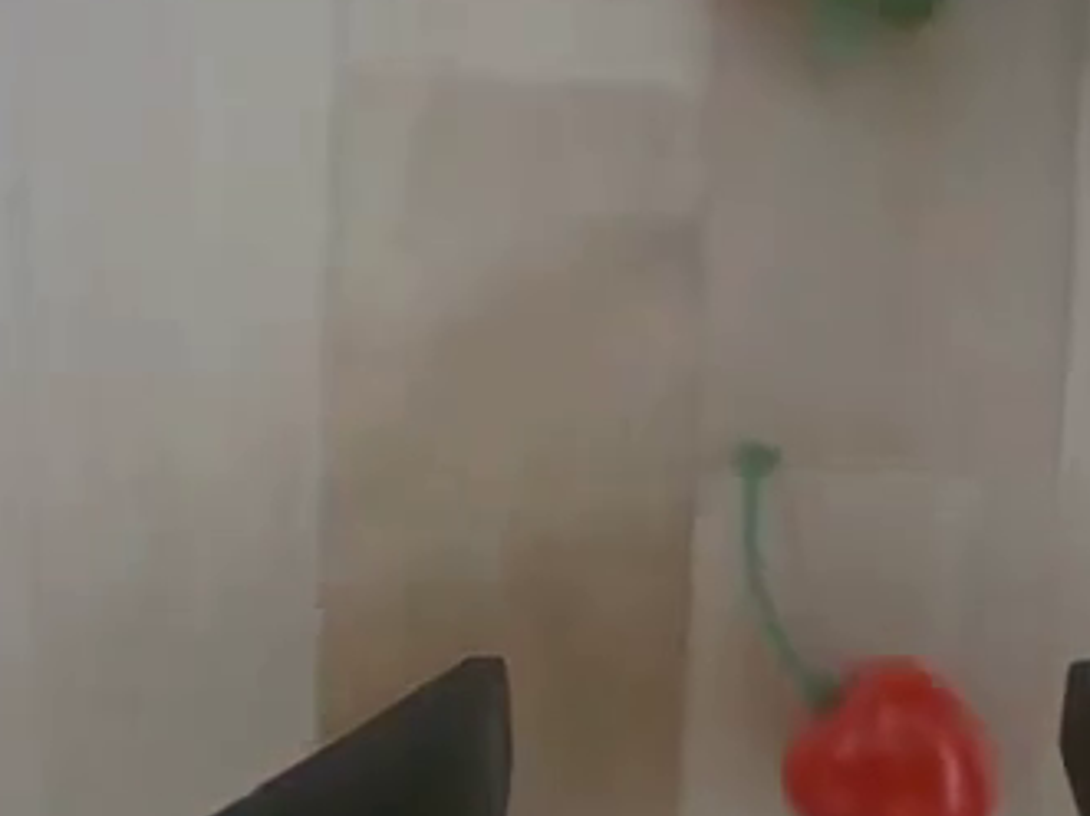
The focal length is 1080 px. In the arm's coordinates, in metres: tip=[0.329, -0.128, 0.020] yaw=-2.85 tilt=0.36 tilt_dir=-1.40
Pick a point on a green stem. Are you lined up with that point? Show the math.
Green stem: pixel (759, 459)
Going straight down, the gripper lands at: (736, 678)
Gap right in the picture: about 0.004 m
Gap up in the picture: about 0.029 m
Picture right, in the arm's axes = (cos(yaw), sin(yaw)) = (cos(-2.85), sin(-2.85)) = (-0.958, -0.287)
Picture up, in the arm's axes = (-sin(yaw), cos(yaw)) = (0.287, -0.958)
Move = gap right * picture right + gap up * picture up = 0.004 * (-0.958, -0.287) + 0.029 * (0.287, -0.958) = (0.004, -0.029) m
New position = tip + move = (0.329, -0.128) + (0.004, -0.029) = (0.333, -0.157) m
Length of the move = sqrt(0.004^2 + (-0.029)^2) = 0.029 m
Lined up (within 0.02 m)? 0.029 >= 0.02, so no
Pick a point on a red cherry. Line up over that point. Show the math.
Red cherry: pixel (890, 778)
Going straight down, the gripper lands at: (736, 678)
Gap right in the picture: about 0.017 m
Gap up in the picture: about -0.009 m
Picture right, in the arm's axes = (cos(yaw), sin(yaw)) = (cos(-2.85), sin(-2.85)) = (-0.958, -0.287)
Picture up, in the arm's axes = (-sin(yaw), cos(yaw)) = (0.287, -0.958)
Move = gap right * picture right + gap up * picture up = 0.017 * (-0.958, -0.287) + (-0.009) * (0.287, -0.958) = (-0.019, 0.004) m
New position = tip + move = (0.329, -0.128) + (-0.019, 0.004) = (0.310, -0.124) m
Length of the move = sqrt((-0.019)^2 + 0.004^2) = 0.019 m
Lined up to begin with (within 0.02 m)? 0.019 < 0.02, so yes
